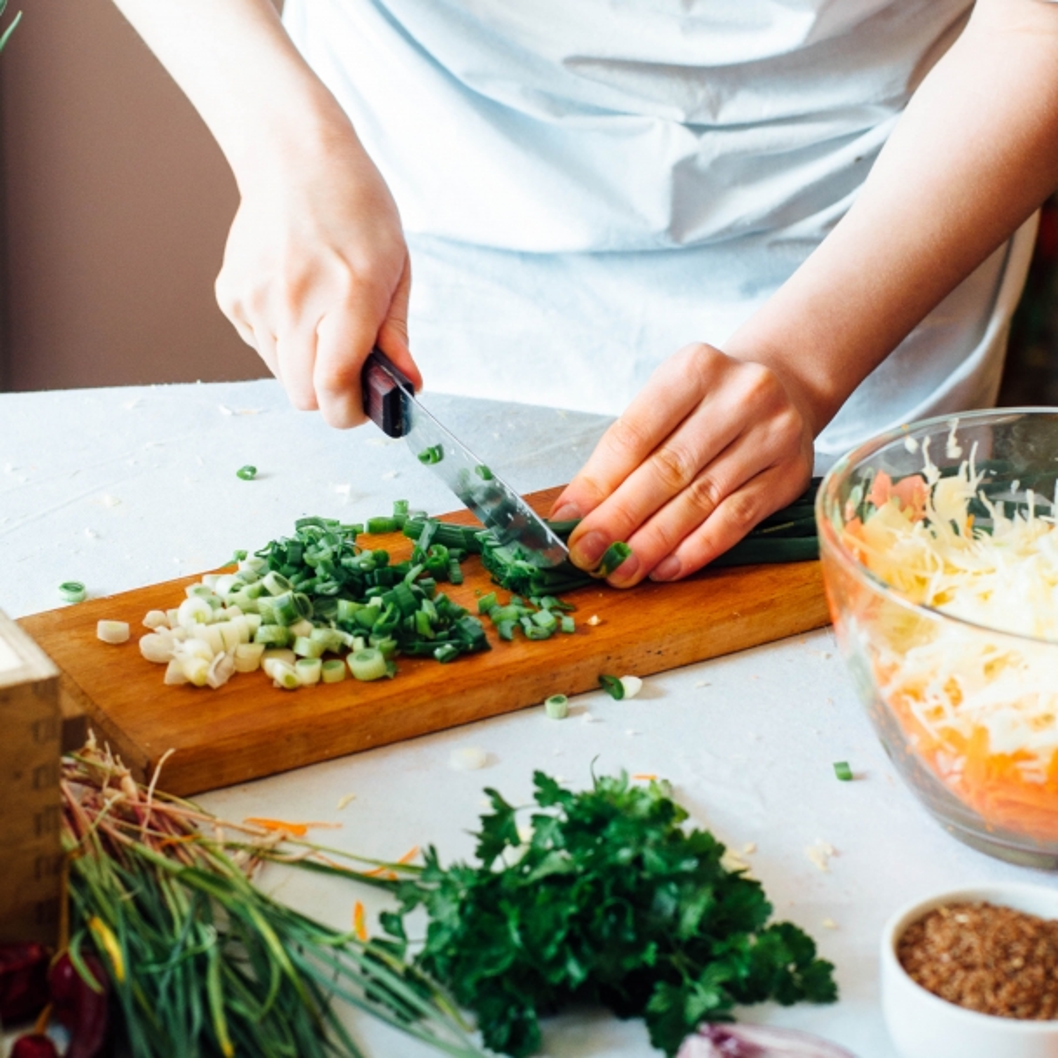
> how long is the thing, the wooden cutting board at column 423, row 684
36.9 centimeters
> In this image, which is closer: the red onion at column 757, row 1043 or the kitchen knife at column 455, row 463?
the red onion
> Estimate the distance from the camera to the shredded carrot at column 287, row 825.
89.5 centimeters
